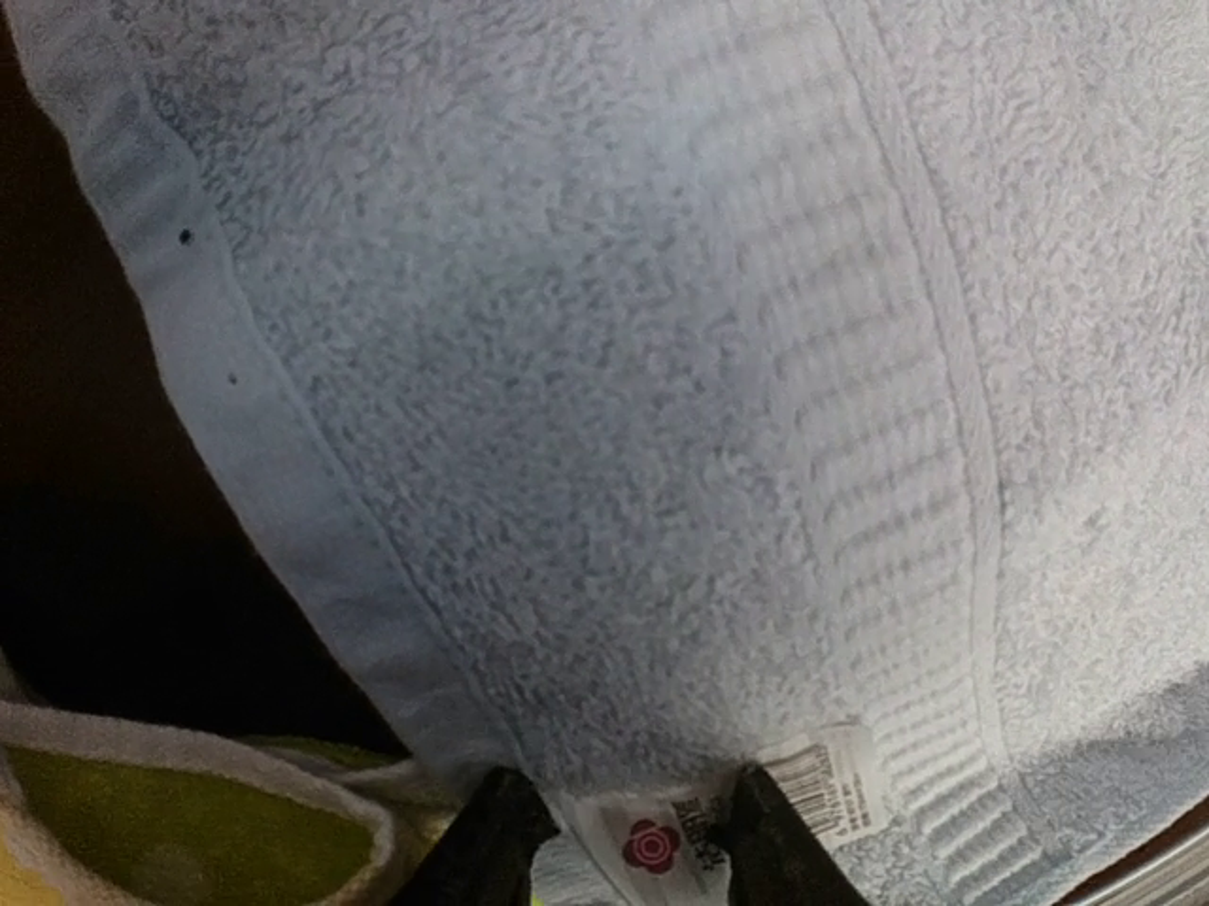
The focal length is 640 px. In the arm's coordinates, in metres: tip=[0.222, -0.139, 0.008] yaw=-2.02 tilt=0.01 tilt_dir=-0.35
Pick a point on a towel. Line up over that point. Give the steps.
Towel: pixel (690, 385)
Where the gripper would land: (627, 801)
Error right in the picture ≈ 0.006 m
Error up in the picture ≈ 0.068 m
Picture right, in the arm's axes = (cos(yaw), sin(yaw)) = (cos(-2.02), sin(-2.02)) = (-0.434, -0.901)
Picture up, in the arm's axes = (-sin(yaw), cos(yaw)) = (0.901, -0.434)
Move = error right × picture right + error up × picture up = 0.006 × (-0.434, -0.901) + 0.068 × (0.901, -0.434) = (0.059, -0.035) m
Goal = tip + move = (0.222, -0.139) + (0.059, -0.035) = (0.281, -0.174) m
Distance to move = √(0.059² + (-0.035)²) = 0.069 m
Lined up already (within 0.02 m)? 0.069 ≥ 0.02, so no
